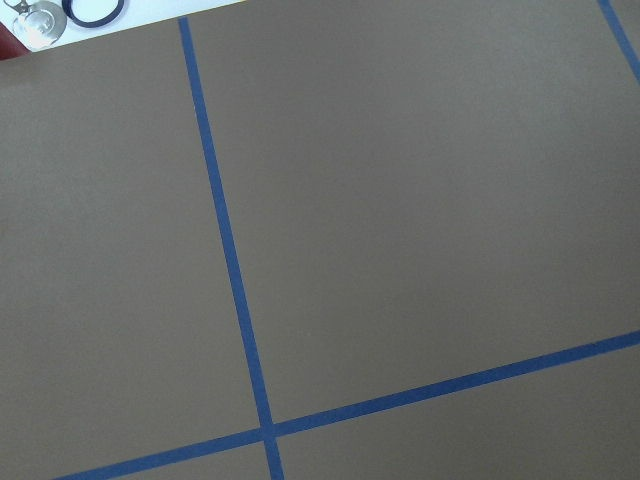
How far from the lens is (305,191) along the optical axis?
0.404 m

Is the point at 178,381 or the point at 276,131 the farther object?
the point at 276,131

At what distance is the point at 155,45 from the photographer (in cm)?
44.5

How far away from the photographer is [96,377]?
37.7 centimetres

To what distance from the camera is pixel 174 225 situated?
1.323ft

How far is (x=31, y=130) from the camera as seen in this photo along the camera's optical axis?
0.430 meters

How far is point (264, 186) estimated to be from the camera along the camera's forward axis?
40.7 centimetres

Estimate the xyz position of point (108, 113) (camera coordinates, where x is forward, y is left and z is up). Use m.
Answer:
(0.431, 0.196, 0.119)

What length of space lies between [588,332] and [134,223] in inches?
15.23

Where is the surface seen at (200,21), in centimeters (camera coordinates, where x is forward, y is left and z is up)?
(44.8, 11.6, 21.3)

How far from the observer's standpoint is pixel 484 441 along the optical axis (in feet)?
1.159

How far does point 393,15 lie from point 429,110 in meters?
0.104

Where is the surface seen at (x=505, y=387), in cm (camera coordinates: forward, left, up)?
(36.1, -14.4, -11.3)

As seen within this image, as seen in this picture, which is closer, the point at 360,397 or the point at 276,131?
the point at 360,397

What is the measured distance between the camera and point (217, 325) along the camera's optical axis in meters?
0.382

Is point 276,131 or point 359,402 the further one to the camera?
point 276,131

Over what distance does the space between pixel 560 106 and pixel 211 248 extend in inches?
13.08

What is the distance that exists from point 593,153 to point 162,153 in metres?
0.380

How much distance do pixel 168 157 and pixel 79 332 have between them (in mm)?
167

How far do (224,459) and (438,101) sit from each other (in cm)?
35.1

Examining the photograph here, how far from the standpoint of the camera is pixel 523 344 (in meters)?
0.367
